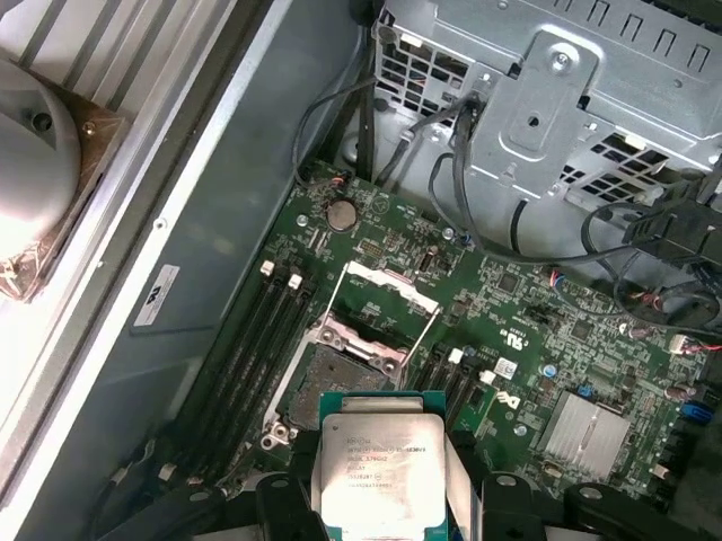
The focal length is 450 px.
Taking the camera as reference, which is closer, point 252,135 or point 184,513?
point 184,513

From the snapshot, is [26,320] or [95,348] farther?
[26,320]

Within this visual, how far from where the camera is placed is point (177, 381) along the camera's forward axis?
0.946 ft

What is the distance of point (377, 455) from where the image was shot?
15.6cm

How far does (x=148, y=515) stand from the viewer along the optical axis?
0.317 feet

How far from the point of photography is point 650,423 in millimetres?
296

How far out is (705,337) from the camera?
11.74 inches

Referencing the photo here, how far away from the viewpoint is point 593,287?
31.6 cm

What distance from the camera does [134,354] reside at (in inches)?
8.08

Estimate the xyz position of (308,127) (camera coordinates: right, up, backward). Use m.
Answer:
(-0.032, 0.096, -0.291)

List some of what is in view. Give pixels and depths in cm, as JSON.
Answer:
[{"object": "cpu cover", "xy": [372, 274], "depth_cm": 30.7}]

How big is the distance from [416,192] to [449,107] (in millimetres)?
62

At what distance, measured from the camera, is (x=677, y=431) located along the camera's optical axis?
294mm

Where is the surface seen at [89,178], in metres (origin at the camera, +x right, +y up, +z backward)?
(-0.200, 0.072, -0.331)

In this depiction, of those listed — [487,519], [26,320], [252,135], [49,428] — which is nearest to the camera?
[487,519]

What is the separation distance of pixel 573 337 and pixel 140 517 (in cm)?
28.3

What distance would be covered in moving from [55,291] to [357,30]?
0.953 feet

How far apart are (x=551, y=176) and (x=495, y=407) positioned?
157 millimetres
